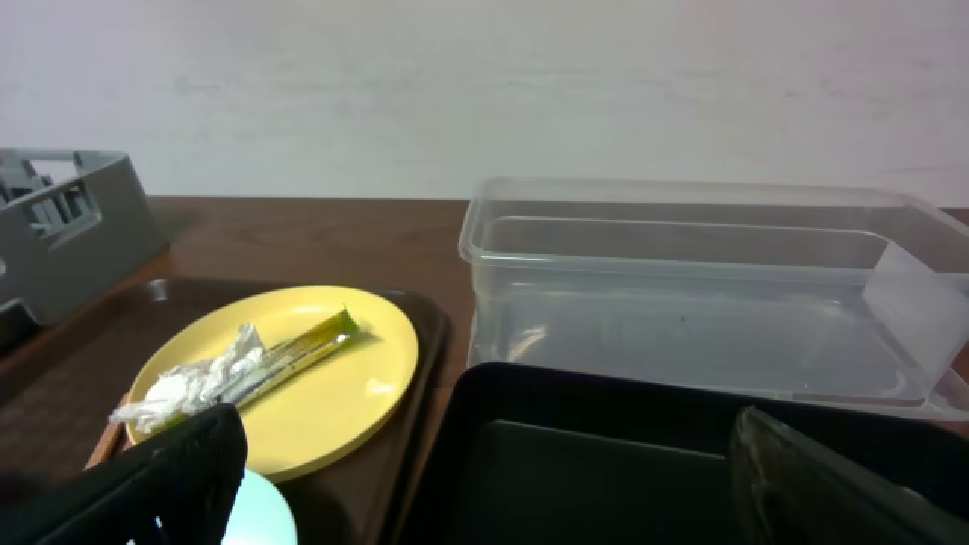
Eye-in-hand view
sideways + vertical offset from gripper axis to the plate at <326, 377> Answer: left by 10.9 cm and down by 13.9 cm
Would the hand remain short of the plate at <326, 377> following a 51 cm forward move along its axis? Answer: nope
